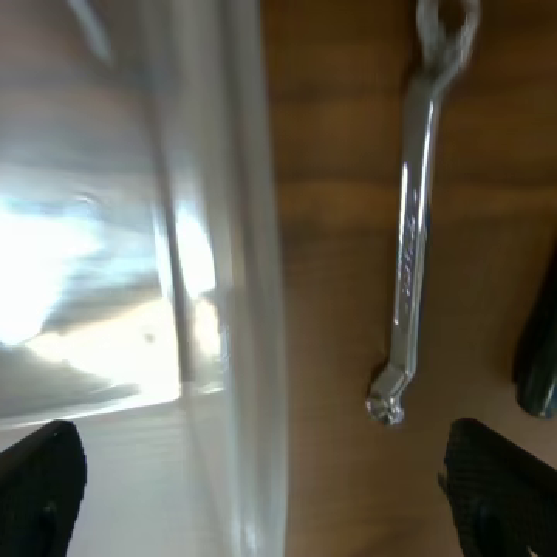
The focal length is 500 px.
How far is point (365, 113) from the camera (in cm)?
15.7
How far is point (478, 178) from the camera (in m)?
0.176
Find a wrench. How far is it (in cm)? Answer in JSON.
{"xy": [447, 51], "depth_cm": 15.1}
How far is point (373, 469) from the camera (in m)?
0.243
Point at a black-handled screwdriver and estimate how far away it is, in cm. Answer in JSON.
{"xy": [554, 339], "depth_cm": 20.1}
